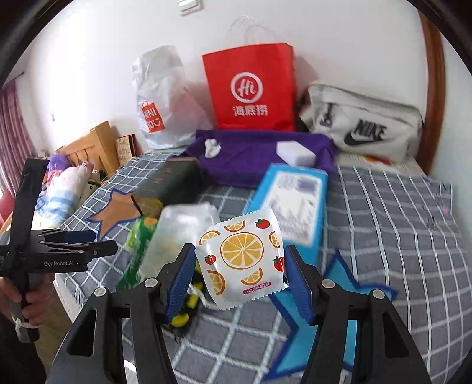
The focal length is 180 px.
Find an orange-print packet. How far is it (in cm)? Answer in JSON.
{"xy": [239, 252], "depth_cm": 11.4}
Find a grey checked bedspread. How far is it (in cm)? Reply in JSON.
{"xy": [394, 229], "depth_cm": 20.1}
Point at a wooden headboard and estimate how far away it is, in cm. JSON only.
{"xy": [96, 147], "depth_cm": 79.5}
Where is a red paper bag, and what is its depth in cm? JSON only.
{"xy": [251, 80], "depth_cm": 38.6}
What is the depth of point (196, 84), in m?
0.535
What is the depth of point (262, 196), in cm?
22.3
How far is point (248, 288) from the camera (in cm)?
10.4
